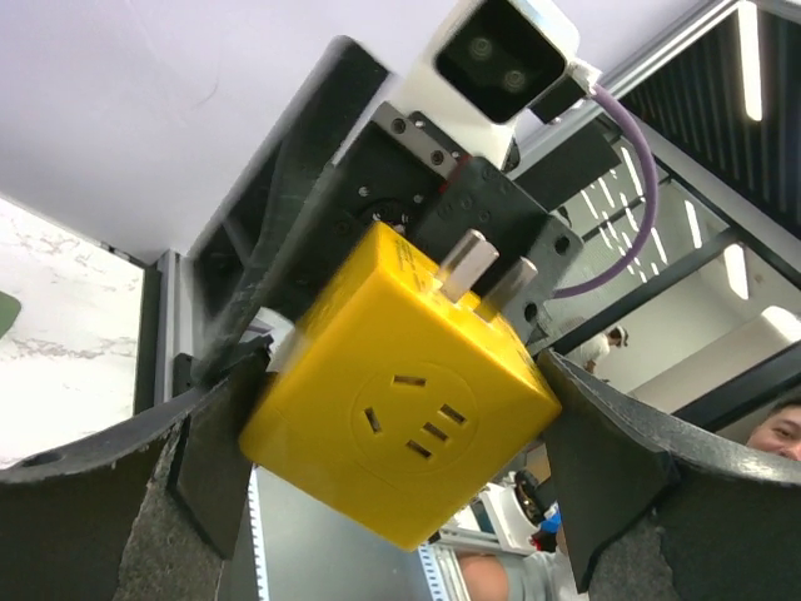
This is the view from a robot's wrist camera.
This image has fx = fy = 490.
### How far off is the plug from whoever took this picture?
Options: 11.1 cm | 20.0 cm
11.1 cm

